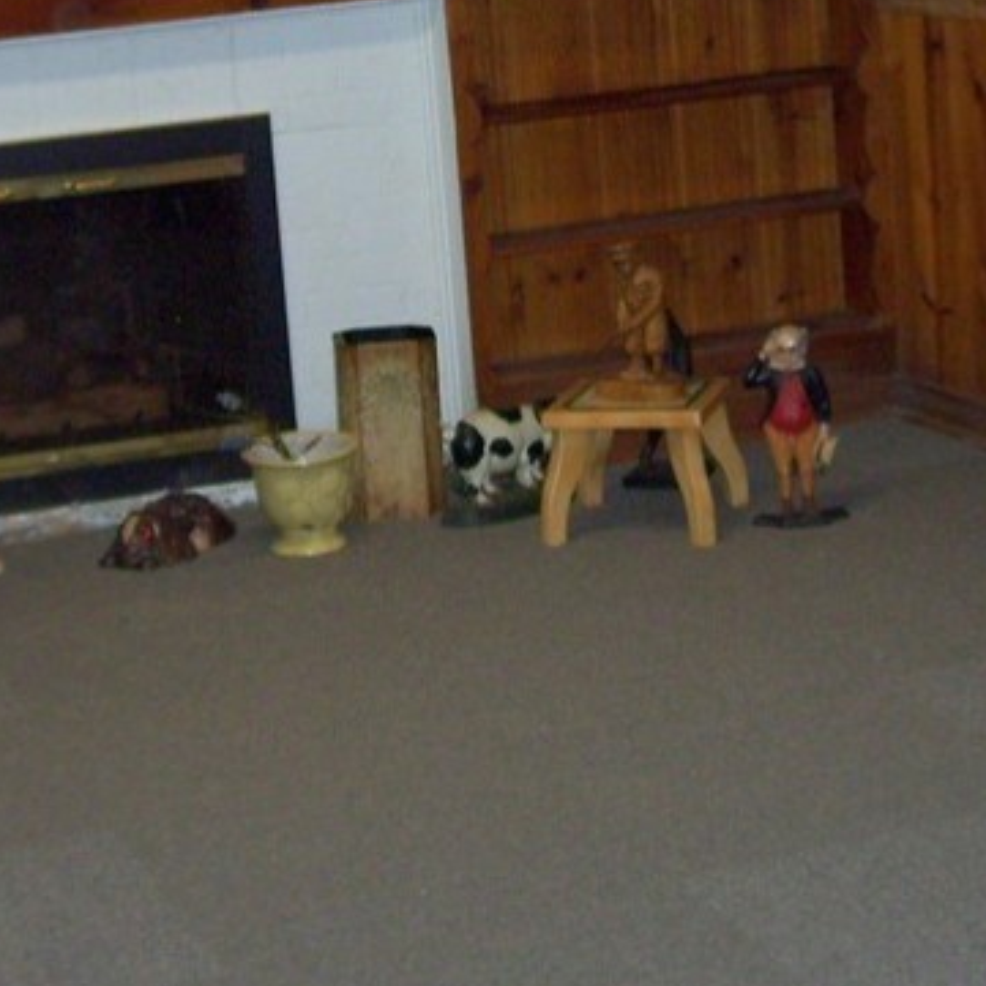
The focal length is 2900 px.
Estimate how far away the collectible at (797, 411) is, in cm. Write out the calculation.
Endpoints: (778, 323), (819, 524)
True span ≈ 40.6 cm
Apparent span = √((819 - 778)² + (524 - 323)²) = 205 px
Distance = focal length × true span / apparent span = 2900 × 40.6 / 205 = 574.3 cm
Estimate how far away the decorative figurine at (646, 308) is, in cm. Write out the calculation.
Endpoints: (631, 247), (642, 383)
True span ≈ 27.2 cm
Apparent span = √((642 - 631)² + (383 - 247)²) = 136 px
Distance = focal length × true span / apparent span = 2900 × 27.2 / 136 = 580.0 cm
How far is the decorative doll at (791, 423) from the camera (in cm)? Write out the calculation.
Endpoints: (778, 323), (824, 520)
True span ≈ 40.1 cm
Apparent span = √((824 - 778)² + (520 - 323)²) = 202 px
Distance = focal length × true span / apparent span = 2900 × 40.1 / 202 = 575.7 cm
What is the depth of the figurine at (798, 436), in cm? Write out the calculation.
Endpoints: (776, 324), (813, 525)
True span ≈ 40.5 cm
Apparent span = √((813 - 776)² + (525 - 324)²) = 204 px
Distance = focal length × true span / apparent span = 2900 × 40.5 / 204 = 575.7 cm
